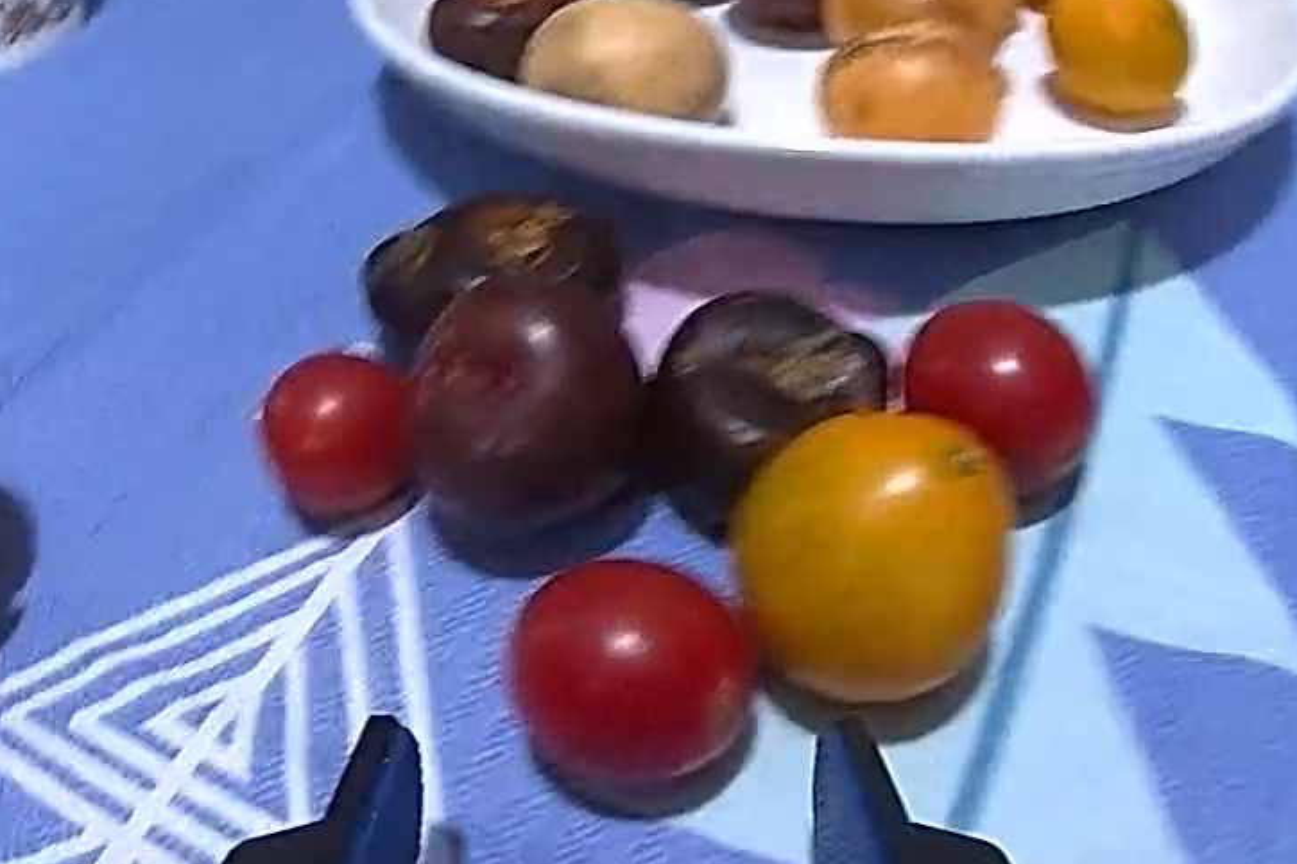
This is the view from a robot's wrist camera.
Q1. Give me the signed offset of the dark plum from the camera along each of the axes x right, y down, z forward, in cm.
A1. (-1.3, -1.0, 15.4)

